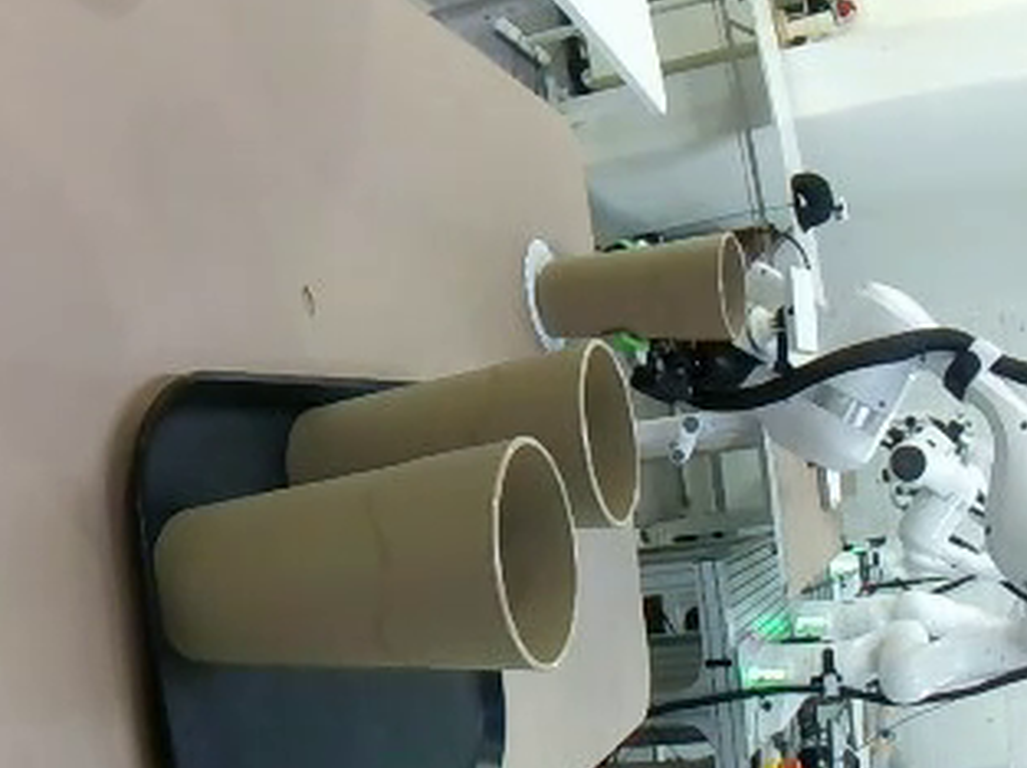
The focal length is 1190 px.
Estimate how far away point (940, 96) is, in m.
3.82
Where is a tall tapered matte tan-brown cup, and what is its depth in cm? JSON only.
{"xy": [434, 562], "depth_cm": 41.0}
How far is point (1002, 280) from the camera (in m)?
5.14
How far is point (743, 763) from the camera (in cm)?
242.7
